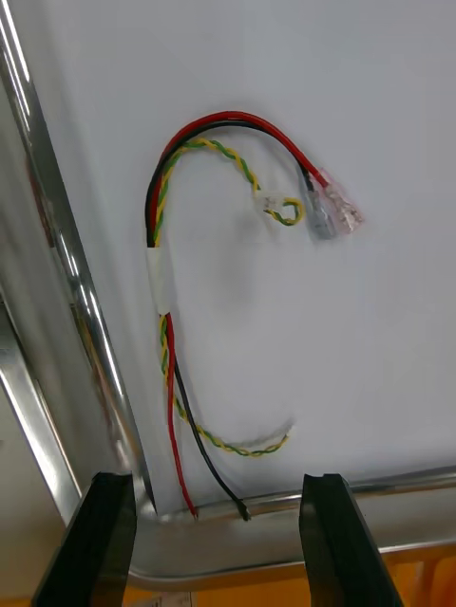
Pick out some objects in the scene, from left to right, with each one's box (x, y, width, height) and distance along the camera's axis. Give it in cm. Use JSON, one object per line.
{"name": "metal tray", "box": [0, 3, 456, 586], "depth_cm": 12.5}
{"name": "wire harness", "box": [145, 112, 218, 409], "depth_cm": 12.5}

